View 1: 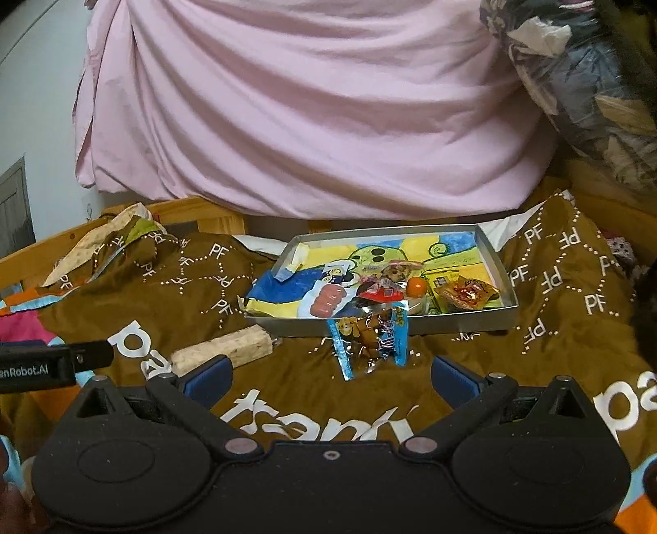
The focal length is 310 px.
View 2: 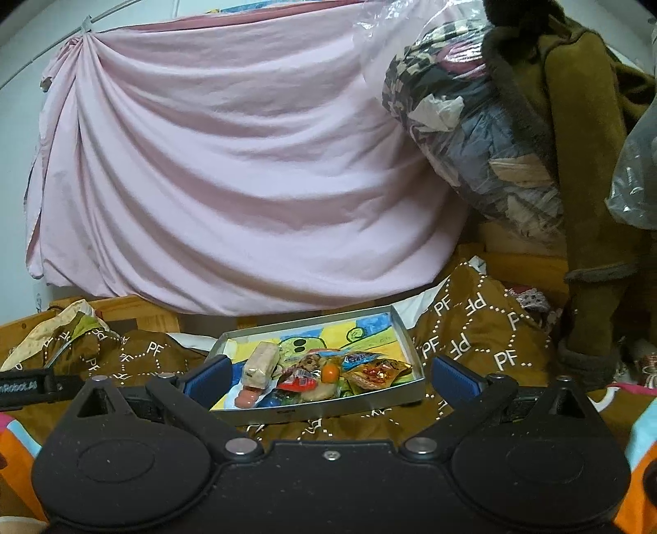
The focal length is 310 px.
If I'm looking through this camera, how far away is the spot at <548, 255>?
The camera depth at the spot at <548, 255> is 423 millimeters.

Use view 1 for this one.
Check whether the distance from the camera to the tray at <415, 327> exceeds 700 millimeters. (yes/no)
No

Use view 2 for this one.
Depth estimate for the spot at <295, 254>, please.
The camera depth at the spot at <295, 254> is 636 millimeters.

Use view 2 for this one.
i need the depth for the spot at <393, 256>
Measured from the camera, the spot at <393, 256> is 639 millimeters away.

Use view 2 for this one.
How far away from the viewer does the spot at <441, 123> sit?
The camera depth at the spot at <441, 123> is 440 millimeters.

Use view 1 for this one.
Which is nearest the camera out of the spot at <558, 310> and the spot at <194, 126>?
Of the spot at <558, 310> and the spot at <194, 126>, the one in front from the camera's view is the spot at <558, 310>.

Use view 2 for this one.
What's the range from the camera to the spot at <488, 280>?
The spot at <488, 280> is at a depth of 425 millimeters.

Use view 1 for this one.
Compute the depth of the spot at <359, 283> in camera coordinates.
In camera coordinates, the spot at <359, 283> has a depth of 475 millimeters.

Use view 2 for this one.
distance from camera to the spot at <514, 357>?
The spot at <514, 357> is at a depth of 337 millimeters.

